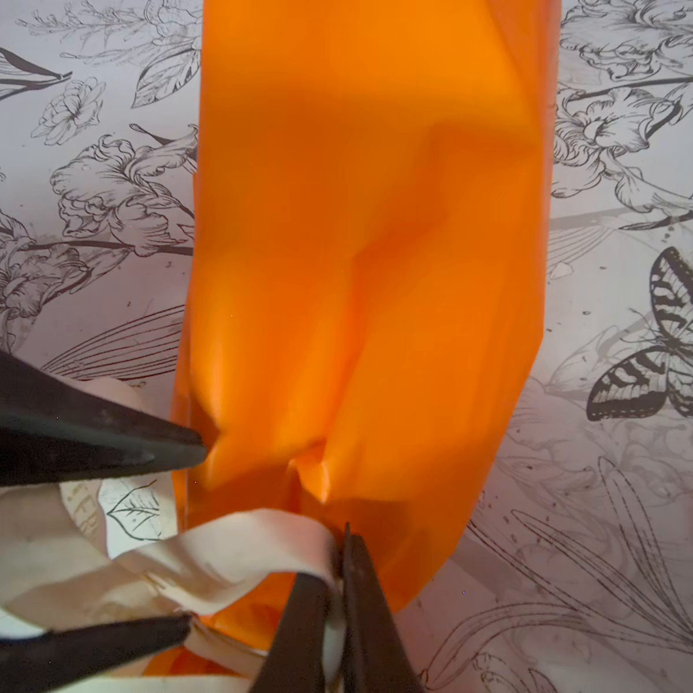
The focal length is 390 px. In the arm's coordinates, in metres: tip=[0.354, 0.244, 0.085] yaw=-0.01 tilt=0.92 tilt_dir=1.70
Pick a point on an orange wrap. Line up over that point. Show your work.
Orange wrap: at (401, 99)
Going straight down, the gripper lands at: (359, 548)
Error right in the picture ~ 0.027 m
Error up in the picture ~ 0.104 m
Picture right, in the arm's axes = (cos(yaw), sin(yaw)) = (cos(-0.01), sin(-0.01)) = (1.000, -0.010)
Picture up, in the arm's axes = (-sin(yaw), cos(yaw)) = (0.010, 1.000)
Move = error right * picture right + error up * picture up = 0.027 * (1.000, -0.010) + 0.104 * (0.010, 1.000) = (0.028, 0.104) m
New position = tip + move = (0.354, 0.244) + (0.028, 0.104) = (0.382, 0.348) m
Distance to move = sqrt(0.028**2 + 0.104**2) = 0.108 m
Already lined up (within 0.02 m)? 0.108 >= 0.02, so no
